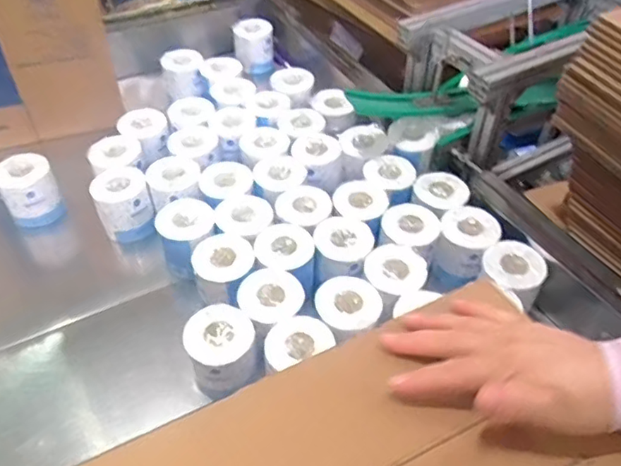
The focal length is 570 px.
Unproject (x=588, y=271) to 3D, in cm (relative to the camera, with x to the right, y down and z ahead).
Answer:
(42.9, 5.9, 87.2)

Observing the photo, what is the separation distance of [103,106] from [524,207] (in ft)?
3.008

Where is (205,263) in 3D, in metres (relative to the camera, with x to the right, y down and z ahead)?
(-0.169, 0.050, 0.913)

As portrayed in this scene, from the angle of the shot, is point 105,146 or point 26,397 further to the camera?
point 105,146

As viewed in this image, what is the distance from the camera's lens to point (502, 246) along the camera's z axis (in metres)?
0.970

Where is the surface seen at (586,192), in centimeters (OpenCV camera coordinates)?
(43.2, -6.3, 88.4)

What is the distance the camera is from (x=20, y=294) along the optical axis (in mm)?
1440

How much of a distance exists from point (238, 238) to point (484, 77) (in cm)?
52.5

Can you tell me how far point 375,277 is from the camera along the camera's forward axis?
906 millimetres

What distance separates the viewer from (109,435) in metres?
0.831

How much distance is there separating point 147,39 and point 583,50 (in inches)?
47.93

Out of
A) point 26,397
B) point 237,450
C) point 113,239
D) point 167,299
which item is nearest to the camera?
point 237,450

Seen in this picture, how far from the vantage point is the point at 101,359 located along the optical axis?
2.890 feet

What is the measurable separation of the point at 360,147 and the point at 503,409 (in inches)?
32.88

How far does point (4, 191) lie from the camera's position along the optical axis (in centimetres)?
104.3

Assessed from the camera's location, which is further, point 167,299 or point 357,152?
point 357,152

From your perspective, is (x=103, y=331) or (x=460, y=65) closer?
(x=103, y=331)

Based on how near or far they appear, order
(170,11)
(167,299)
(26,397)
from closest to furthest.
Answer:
(26,397) < (167,299) < (170,11)

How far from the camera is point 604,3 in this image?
1.341 meters

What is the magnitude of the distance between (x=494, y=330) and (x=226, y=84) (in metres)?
1.024

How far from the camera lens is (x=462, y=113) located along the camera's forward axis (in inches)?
44.04

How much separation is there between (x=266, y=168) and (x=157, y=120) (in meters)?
0.294

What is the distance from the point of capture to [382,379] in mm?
399
